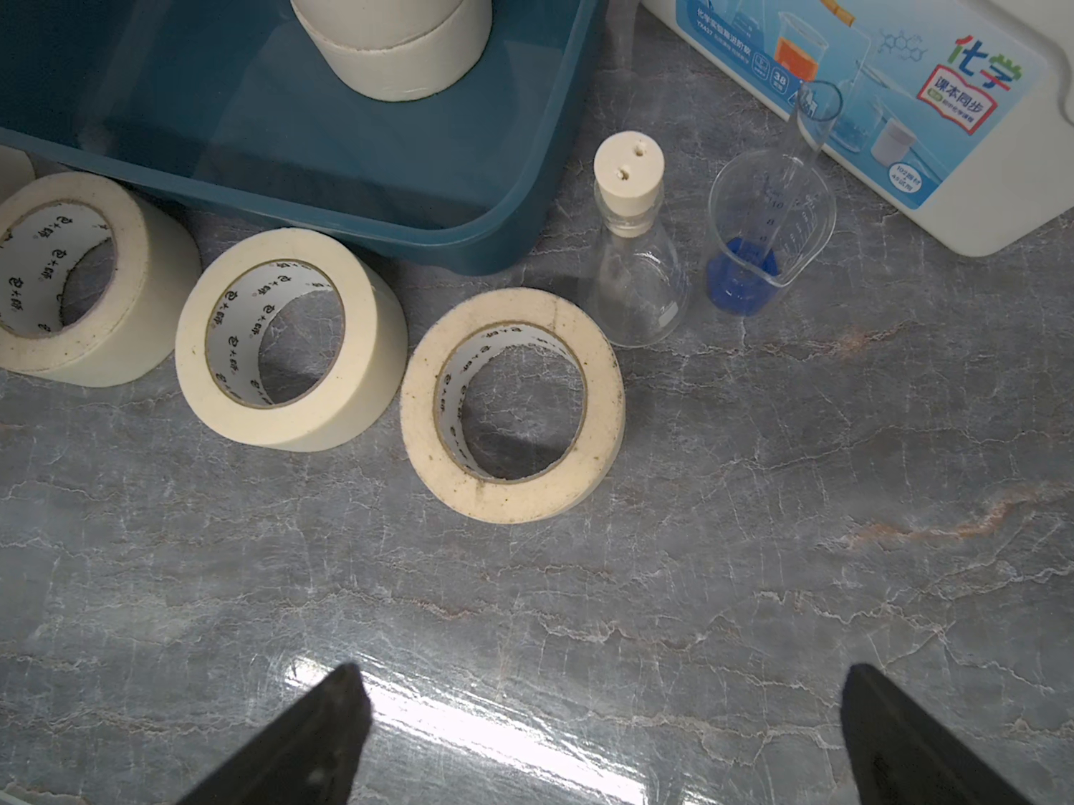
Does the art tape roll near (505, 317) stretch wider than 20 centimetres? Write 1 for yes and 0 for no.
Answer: 0
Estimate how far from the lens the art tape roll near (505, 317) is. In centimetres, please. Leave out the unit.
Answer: 26.0
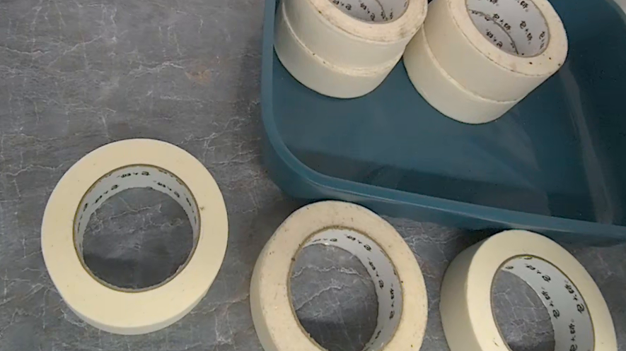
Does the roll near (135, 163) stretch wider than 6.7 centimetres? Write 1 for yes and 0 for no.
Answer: 1
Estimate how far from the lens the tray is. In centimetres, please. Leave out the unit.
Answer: 44.1
